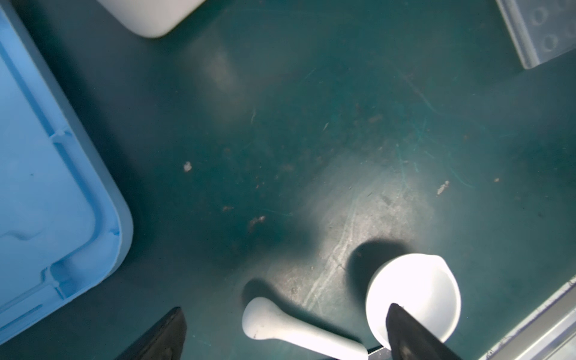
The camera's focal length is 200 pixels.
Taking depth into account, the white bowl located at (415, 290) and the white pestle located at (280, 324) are ten centimetres apart.
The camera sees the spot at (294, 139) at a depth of fourteen centimetres.
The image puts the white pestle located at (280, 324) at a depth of fourteen centimetres.
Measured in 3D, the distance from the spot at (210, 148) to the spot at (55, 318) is sixteen centimetres.
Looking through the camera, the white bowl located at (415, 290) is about fourteen centimetres away.
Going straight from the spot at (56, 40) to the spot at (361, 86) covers twenty centimetres.
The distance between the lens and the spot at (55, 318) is fourteen centimetres.
